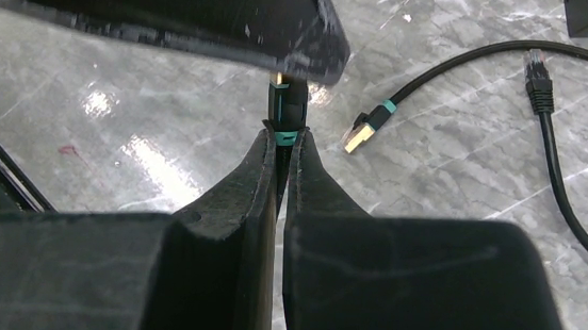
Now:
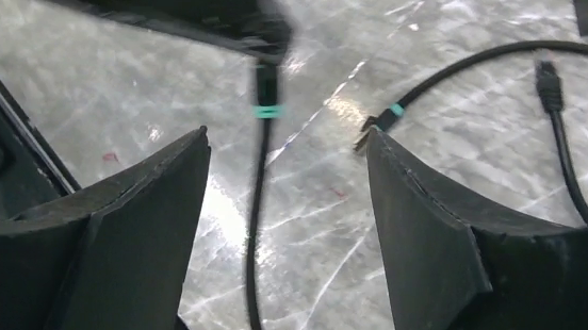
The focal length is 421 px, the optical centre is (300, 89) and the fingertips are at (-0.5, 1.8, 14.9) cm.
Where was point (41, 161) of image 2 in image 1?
out of view
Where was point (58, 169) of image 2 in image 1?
[3, 163]
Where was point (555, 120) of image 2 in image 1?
[544, 122]
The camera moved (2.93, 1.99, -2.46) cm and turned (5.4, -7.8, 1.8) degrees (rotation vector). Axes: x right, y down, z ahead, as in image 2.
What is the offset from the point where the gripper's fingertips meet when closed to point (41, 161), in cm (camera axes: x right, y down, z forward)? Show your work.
Match in image 1: out of view, so can't triangulate
Depth by eye ≈ 32.3 cm
Right of the camera ≈ -20.2 cm
Down from the camera ≈ 5.6 cm
Offset = (right, down, depth) - fingertips = (-20.2, 5.6, 32.3) - (-0.5, 1.8, 14.9) = (-19.7, 3.8, 17.4) cm
Is that point where the fingertips would close? no
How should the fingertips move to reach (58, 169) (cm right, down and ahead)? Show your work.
Match in image 1: (3, 163)
Lens distortion: small
Without the rotation = (3, 163) rotated by (-5.4, 7.8, -1.8) degrees = (80, 205)
Disparity in y = 205 - 169 = 36 px
Pixels from centre = 205 - 89 = 116 px
Depth = (focal length × move down - pixels from centre × move ahead) / disparity = (421 × 1.99 - 116 × (-2.46)) / 36 = (837.79 - (-285.36)) / 36 = 1123.15 / 36 = 31.2 cm
Right of the camera ≈ -18.3 cm
Down from the camera ≈ 6.0 cm
Offset = (right, down, depth) - fingertips = (-18.3, 6.0, 31.2) - (-0.5, 1.8, 14.9) = (-17.8, 4.2, 16.3) cm
Is that point where the fingertips would close? no
